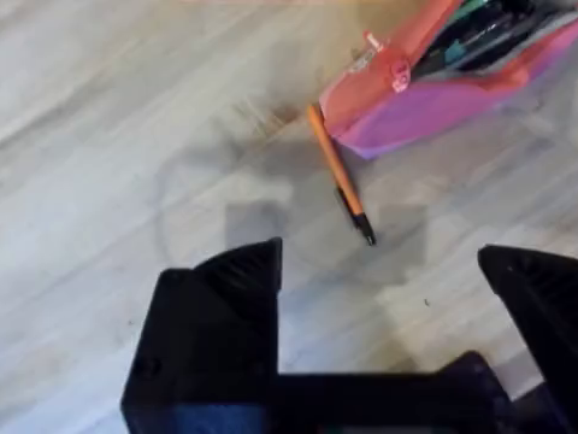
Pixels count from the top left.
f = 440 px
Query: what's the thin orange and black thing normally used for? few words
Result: writing or drawing
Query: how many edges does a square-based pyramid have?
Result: A square-based pyramid has 8 edges.
Query: At what distance from the camera does the orange pen at (336,162) appear?
Result: ~0.416 meters.
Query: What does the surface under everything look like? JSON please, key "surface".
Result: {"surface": "pale wood-grain surface"}
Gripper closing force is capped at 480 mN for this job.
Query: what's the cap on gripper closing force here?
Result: The gripper closing force is capped at 480 mN.
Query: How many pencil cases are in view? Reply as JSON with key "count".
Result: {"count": 1}
